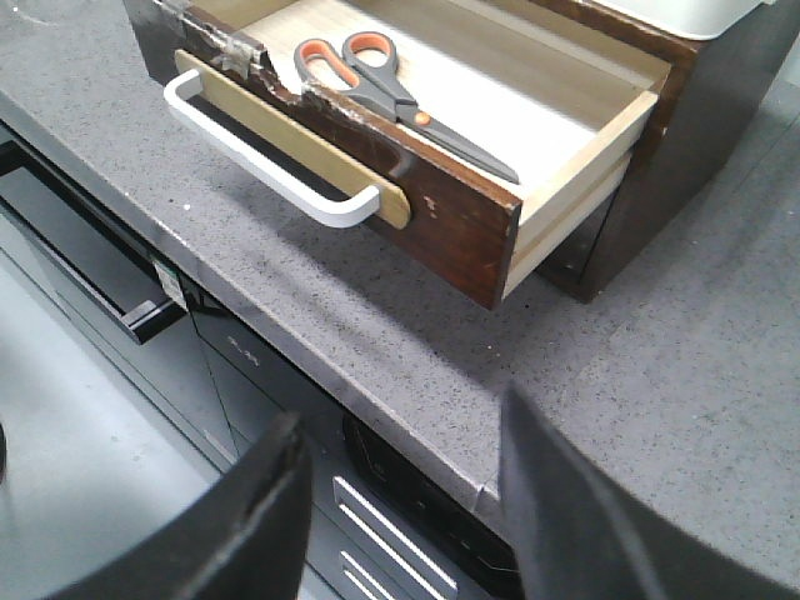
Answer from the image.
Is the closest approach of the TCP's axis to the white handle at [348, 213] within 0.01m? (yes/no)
No.
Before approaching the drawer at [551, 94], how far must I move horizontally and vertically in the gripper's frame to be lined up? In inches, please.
It's 4.2in to the right and 1.7in up.
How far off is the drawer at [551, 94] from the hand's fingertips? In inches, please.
approx 15.2in
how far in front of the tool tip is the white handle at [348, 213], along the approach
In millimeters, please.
Something like 217mm.
